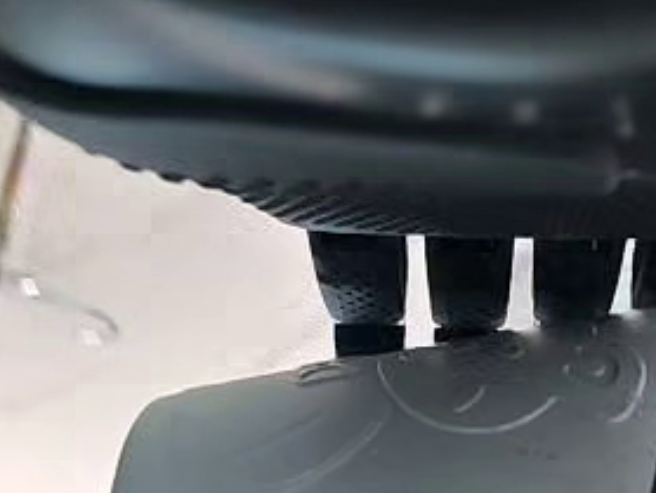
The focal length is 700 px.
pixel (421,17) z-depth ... 5.1 cm
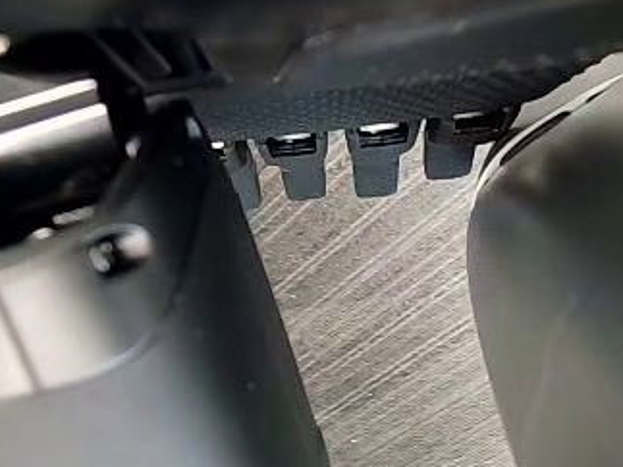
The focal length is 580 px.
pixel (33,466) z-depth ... 5.1 cm
